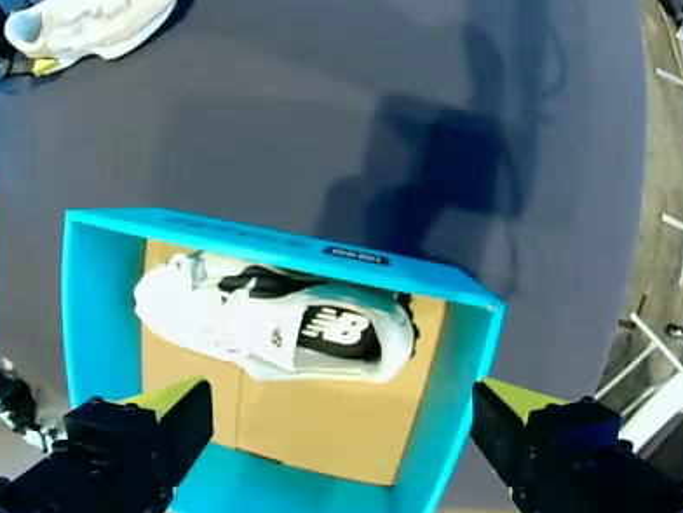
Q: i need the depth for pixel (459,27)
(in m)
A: Its depth is about 0.346 meters.
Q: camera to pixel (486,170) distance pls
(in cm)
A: It's roughly 36.3 centimeters from the lens.
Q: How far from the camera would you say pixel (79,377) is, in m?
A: It's roughly 0.297 meters from the lens.
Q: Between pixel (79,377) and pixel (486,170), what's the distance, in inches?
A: Somewhere around 19.0 inches.
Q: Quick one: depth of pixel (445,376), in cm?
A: 33.1 centimeters from the camera.
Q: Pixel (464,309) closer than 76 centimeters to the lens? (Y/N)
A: Y
